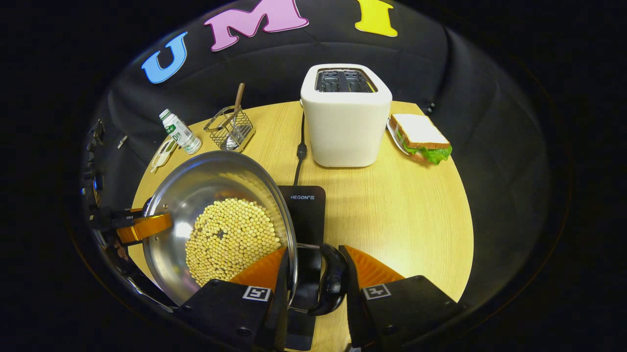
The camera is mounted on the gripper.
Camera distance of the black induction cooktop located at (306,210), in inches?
8.3 inches

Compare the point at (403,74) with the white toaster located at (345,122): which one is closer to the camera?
the white toaster located at (345,122)

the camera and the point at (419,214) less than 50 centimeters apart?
yes

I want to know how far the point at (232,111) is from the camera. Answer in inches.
23.0 inches

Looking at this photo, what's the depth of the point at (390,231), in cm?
21.9 centimeters

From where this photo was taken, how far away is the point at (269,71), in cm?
43.5 centimeters

